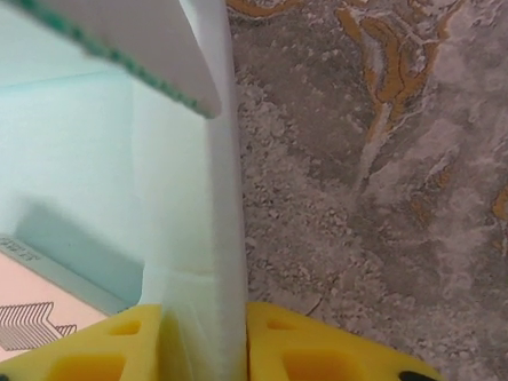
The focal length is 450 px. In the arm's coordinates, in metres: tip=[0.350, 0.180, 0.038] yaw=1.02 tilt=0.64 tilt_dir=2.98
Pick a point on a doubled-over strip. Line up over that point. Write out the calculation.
Doubled-over strip: pixel (197, 224)
Going straight down, the gripper lands at: (203, 325)
Gap right in the picture ≈ 0.004 m
Gap up in the picture ≈ 0.021 m
Picture right, in the arm's axes = (cos(yaw), sin(yaw)) = (cos(1.02), sin(1.02)) = (0.523, 0.852)
Picture up, in the arm's axes = (-sin(yaw), cos(yaw)) = (-0.852, 0.523)
Move = gap right · picture right + gap up · picture up = 0.004 · (0.523, 0.852) + 0.021 · (-0.852, 0.523) = (-0.016, 0.014) m
New position = tip + move = (0.350, 0.180) + (-0.016, 0.014) = (0.334, 0.194) m
Distance to move = √((-0.016)² + 0.014²) = 0.021 m
Lined up to begin with (within 0.02 m)? 0.021 ≥ 0.02, so no
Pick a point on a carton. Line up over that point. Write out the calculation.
Carton: pixel (20, 322)
Going straight down, the gripper lands at: (203, 325)
Gap right in the picture ≈ -0.048 m
Gap up in the picture ≈ -0.002 m
Picture right, in the arm's axes = (cos(yaw), sin(yaw)) = (cos(1.02), sin(1.02)) = (0.523, 0.852)
Picture up, in the arm's axes = (-sin(yaw), cos(yaw)) = (-0.852, 0.523)
Move = gap right · picture right + gap up · picture up = -0.048 · (0.523, 0.852) + (-0.002) · (-0.852, 0.523) = (-0.023, -0.042) m
New position = tip + move = (0.350, 0.180) + (-0.023, -0.042) = (0.327, 0.138) m
Distance to move = √((-0.023)² + (-0.042)²) = 0.048 m
Lined up to begin with (within 0.02 m)? 0.048 ≥ 0.02, so no
